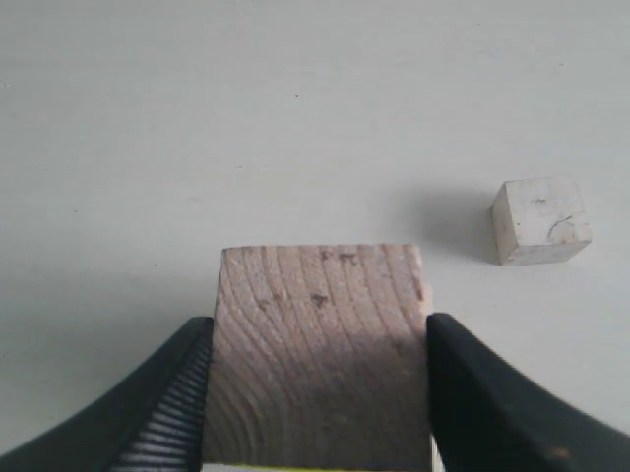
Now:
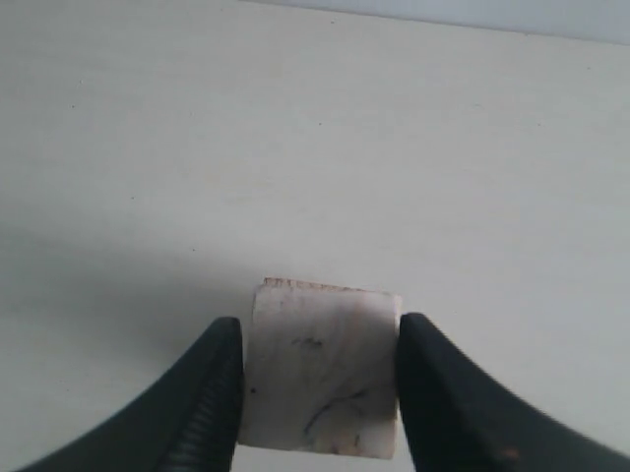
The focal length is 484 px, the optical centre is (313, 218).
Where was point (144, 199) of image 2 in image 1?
[90, 211]
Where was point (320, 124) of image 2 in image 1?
[298, 97]
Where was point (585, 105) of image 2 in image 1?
[614, 37]
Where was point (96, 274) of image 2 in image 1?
[36, 311]
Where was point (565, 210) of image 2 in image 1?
[615, 161]
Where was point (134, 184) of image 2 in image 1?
[77, 195]
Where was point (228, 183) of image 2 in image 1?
[193, 180]
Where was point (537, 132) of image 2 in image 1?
[563, 73]
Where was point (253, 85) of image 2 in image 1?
[213, 62]
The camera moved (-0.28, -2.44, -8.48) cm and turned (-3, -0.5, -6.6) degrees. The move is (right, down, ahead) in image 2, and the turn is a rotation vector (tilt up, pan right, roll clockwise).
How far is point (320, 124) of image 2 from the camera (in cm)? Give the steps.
Match in image 1: (298, 97)
Lens distortion: small
Without the rotation = (298, 97) rotated by (3, 0.5, 6.6) degrees = (318, 69)
Shift in y = 69 - 124 = -55 px
Pixels from centre = 69 - 218 = -149 px
Depth = (focal length × move down - pixels from centre × move ahead) / shift = (484 × (-2.44) - (-149) × (-8.48)) / (-55) = (-1180.96 - 1263.52) / (-55) = -2444.48 / (-55) = 44.4 cm
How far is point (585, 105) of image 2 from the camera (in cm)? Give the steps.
Match in image 1: (614, 37)
Lens distortion: small
Without the rotation = (614, 37) rotated by (3, 0.5, 6.6) degrees = (647, 44)
Shift in x = 647 - 585 = 62 px
Pixels from centre = 647 - 313 = 334 px
Depth = (focal length × move right - pixels from centre × move ahead) / shift = (484 × (-0.28) - 334 × (-8.48)) / 62 = (-135.52 - (-2832.32)) / 62 = 2696.8 / 62 = 43.5 cm
